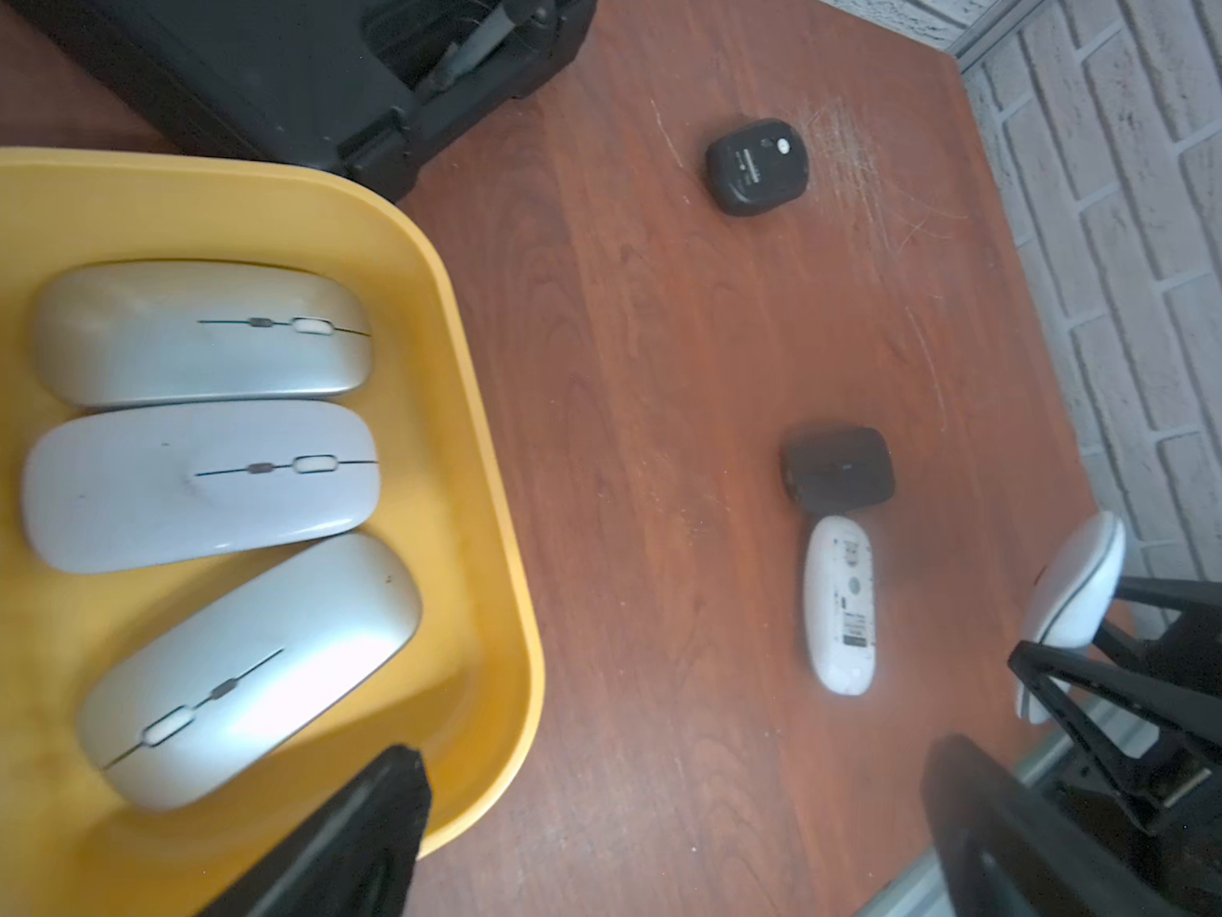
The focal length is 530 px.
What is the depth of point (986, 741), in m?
0.440
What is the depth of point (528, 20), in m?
0.293
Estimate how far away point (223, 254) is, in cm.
22.5
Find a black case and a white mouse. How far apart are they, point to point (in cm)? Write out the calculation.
Black case: pixel (273, 62), depth ≈ 21.6 cm
White mouse: pixel (173, 482), depth ≈ 20.2 cm
Gap across the image ≈ 16.1 cm
Depth gap = 21.6 - 20.2 = 1.4 cm
Straight-line distance = √(gap across the image² + depth gap²) = √(16.1² + 1.4²) = 16.2 cm
